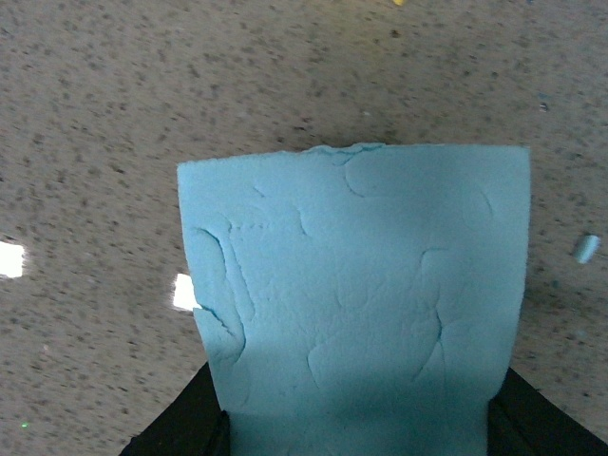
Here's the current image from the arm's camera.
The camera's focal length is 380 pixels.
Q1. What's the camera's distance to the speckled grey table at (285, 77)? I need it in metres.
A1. 0.144

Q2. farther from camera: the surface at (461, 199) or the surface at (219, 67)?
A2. surface at (219, 67)

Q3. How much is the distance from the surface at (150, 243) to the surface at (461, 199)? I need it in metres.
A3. 0.124

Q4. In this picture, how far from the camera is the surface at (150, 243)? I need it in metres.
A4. 0.149

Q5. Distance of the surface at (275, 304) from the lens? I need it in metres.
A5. 0.064

